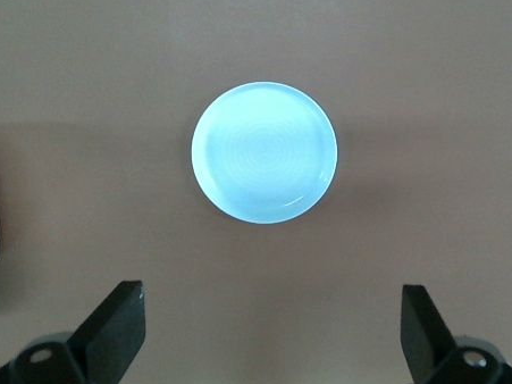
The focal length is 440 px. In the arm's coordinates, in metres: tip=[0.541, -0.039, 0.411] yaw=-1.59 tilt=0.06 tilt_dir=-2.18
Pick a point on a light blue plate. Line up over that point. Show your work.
Light blue plate: pixel (263, 141)
Going straight down, the gripper lands at: (278, 133)
Error right in the image ~ -0.019 m
Error up in the image ~ -0.009 m
Image right, in the arm's axes = (cos(yaw), sin(yaw)) = (cos(-1.59), sin(-1.59)) = (-0.019, -1.000)
Image up, in the arm's axes = (-sin(yaw), cos(yaw)) = (1.000, -0.019)
Move = error right * image right + error up * image up = -0.019 * (-0.019, -1.000) + (-0.009) * (1.000, -0.019) = (-0.009, 0.019) m
New position = tip + move = (0.541, -0.039) + (-0.009, 0.019) = (0.532, -0.020) m
Length of the move = sqrt((-0.009)**2 + 0.019**2) = 0.021 m
Lined up to begin with (within 0.02 m)? 0.021 >= 0.02, so no
